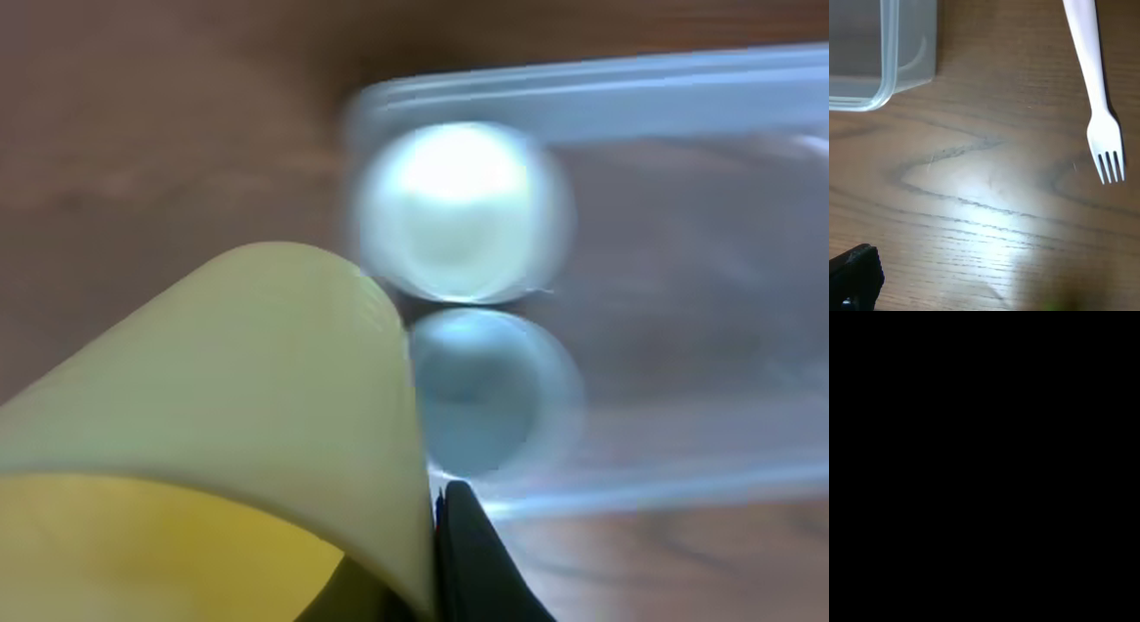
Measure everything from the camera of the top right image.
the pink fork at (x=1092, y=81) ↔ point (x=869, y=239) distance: 25 cm
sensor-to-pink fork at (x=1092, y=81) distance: 23 cm
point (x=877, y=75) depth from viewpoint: 27 cm
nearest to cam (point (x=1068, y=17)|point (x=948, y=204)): point (x=1068, y=17)
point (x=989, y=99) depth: 26 cm
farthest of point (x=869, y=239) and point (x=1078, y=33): point (x=869, y=239)
